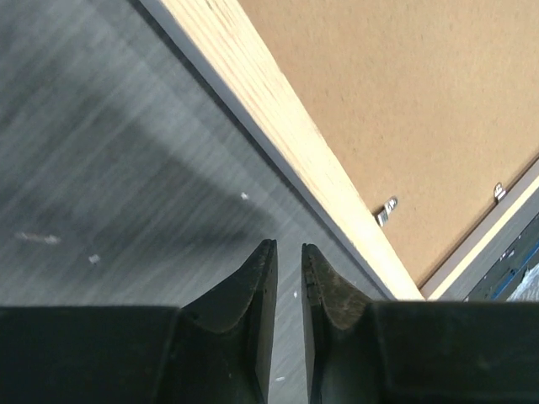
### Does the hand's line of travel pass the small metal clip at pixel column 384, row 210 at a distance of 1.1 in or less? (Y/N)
N

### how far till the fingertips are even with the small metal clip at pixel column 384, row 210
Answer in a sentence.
For the fingertips to be even with the small metal clip at pixel column 384, row 210, the arm must advance 1.6 in.

